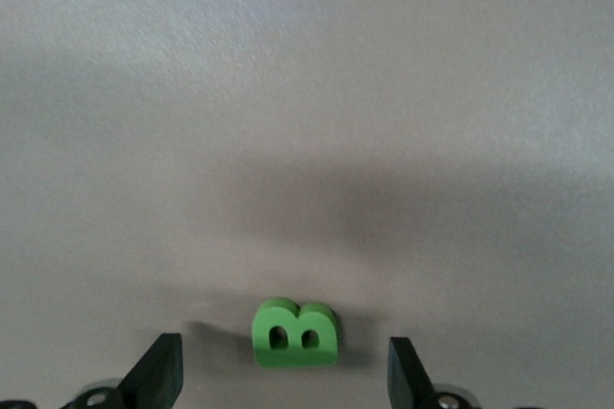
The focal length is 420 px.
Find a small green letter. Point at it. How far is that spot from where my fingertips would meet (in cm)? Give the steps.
Where the fingertips would meet: pixel (285, 362), depth ≈ 16.4 cm
Small green letter: pixel (292, 337), depth ≈ 15.3 cm
Forward = object depth − fingertip depth = 15.3 − 16.4 = -1.1 cm
Right of the fingertips ≈ 0.3 cm
Down from the fingertips ≈ -1.4 cm
Straight-line distance = √(forward² + right² + down²) = √((-1.1)² + 0.3² + (-1.4)²) = 1.8 cm
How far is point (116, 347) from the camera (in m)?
0.17
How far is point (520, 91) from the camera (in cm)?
14.2
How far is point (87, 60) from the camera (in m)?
0.14
